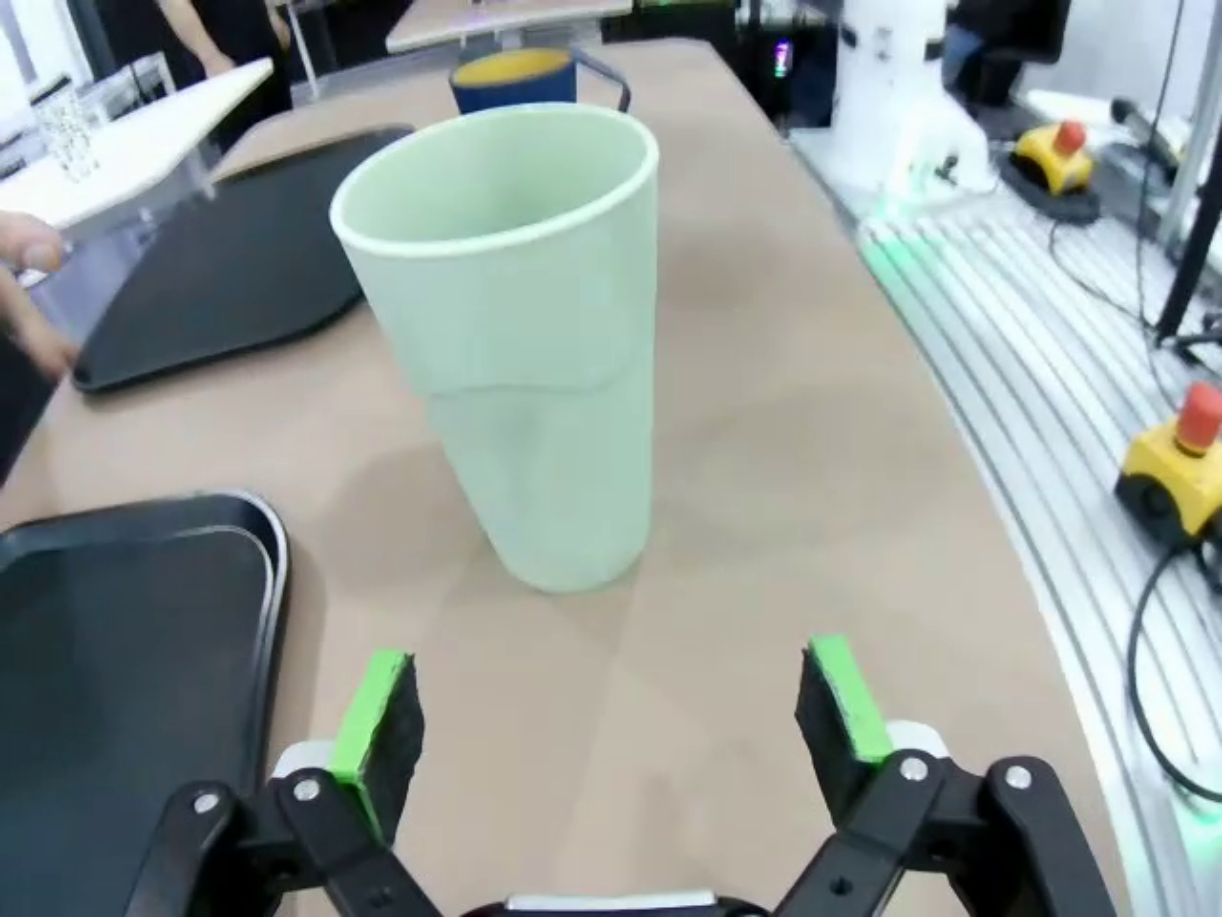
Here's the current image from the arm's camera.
Going from the bottom of the image toward the top, which do you get to later: the blue mug or the tall pale green tumbler?
the blue mug
If the blue mug is ranked as more distant from the camera than the tall pale green tumbler, is that ranking correct or wrong?
correct
If both were the same real size, which would look bigger in the photo: the blue mug or the tall pale green tumbler?
the tall pale green tumbler
